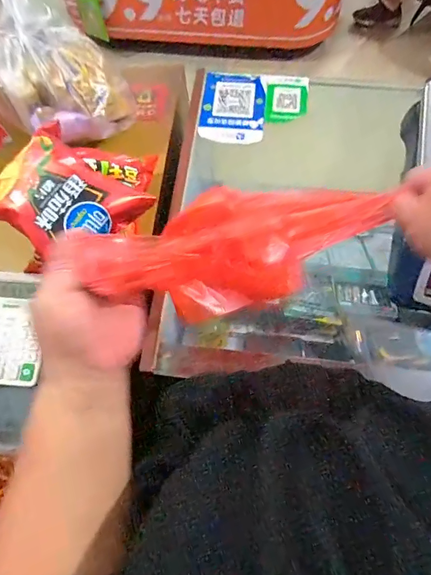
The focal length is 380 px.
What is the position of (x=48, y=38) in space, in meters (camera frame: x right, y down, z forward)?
(-0.262, -0.391, 0.591)

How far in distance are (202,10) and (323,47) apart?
0.654 metres

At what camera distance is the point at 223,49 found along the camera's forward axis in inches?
78.70

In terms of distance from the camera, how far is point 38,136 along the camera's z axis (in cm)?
48.4

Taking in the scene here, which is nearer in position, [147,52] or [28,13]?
[28,13]

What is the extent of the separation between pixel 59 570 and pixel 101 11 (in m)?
2.258

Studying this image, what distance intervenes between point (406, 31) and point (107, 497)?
2547 mm

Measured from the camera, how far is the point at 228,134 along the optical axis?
0.688 metres

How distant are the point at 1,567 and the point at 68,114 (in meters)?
0.600

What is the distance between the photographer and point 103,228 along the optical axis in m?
0.473

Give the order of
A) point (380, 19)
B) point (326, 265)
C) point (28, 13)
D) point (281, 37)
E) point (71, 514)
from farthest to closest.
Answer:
point (380, 19), point (281, 37), point (326, 265), point (28, 13), point (71, 514)

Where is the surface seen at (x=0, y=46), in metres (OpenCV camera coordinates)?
(-0.320, -0.359, 0.560)

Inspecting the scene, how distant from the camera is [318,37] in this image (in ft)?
6.246

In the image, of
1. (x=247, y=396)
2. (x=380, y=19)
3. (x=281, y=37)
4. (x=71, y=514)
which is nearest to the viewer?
(x=71, y=514)

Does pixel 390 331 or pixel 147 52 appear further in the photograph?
pixel 147 52

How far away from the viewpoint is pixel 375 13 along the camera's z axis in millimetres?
2073

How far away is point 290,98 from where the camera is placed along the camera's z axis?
2.339ft

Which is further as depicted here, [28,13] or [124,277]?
[28,13]

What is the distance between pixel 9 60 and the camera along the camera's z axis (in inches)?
22.54

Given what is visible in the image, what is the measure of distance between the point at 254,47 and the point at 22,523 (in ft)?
7.181

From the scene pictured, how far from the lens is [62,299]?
0.281 m

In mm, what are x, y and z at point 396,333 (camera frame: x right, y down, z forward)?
(326, 83, 676)

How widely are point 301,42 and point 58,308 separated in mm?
2087
